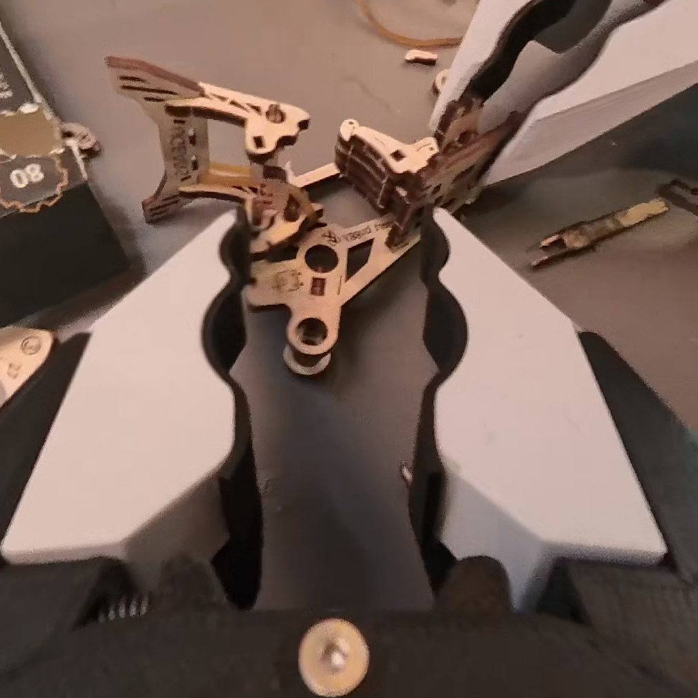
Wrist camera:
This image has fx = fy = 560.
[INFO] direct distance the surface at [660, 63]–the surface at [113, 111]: 6.1 inches
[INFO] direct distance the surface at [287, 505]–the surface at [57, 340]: 3.0 inches
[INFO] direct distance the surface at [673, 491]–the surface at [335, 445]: 3.8 inches
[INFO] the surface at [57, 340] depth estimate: 5.9 inches
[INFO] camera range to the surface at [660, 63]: 4.9 inches
